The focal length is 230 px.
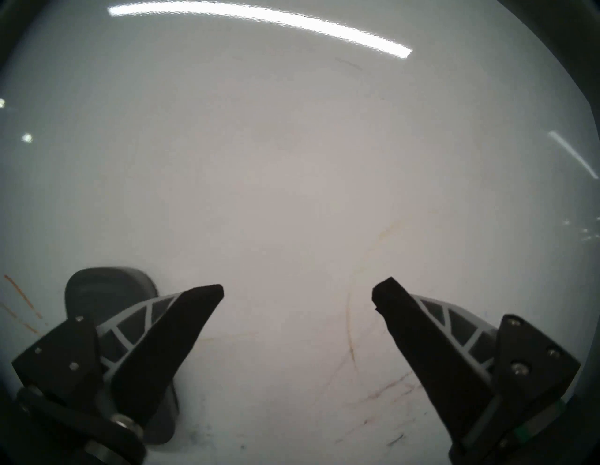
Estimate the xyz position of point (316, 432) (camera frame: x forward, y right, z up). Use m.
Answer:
(0.158, 0.015, -0.163)

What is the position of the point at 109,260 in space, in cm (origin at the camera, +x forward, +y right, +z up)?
(13.8, -12.6, -2.2)

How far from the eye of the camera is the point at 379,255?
0.562ft

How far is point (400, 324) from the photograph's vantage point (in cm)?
8.6

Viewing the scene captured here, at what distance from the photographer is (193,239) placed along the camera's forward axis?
0.487 feet

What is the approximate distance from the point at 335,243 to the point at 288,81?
0.126 meters

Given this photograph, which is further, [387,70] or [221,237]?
[387,70]

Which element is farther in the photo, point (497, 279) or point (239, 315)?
point (497, 279)

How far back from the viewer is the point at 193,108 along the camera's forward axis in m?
0.150

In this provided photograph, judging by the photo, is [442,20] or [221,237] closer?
[221,237]

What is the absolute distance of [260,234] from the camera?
0.156 meters

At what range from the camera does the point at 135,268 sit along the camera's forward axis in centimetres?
14.1

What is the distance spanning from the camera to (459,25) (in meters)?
0.199

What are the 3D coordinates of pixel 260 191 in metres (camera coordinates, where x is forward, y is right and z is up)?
(0.157, -0.025, 0.026)

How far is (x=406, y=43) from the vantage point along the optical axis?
183 millimetres

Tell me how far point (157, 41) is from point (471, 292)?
13.28 inches

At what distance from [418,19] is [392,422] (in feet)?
1.270

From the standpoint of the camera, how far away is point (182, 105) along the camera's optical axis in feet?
0.489

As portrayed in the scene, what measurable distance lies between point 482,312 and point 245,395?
0.220 metres

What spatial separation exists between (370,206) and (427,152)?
0.073 m

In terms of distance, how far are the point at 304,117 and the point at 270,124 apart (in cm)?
2.6
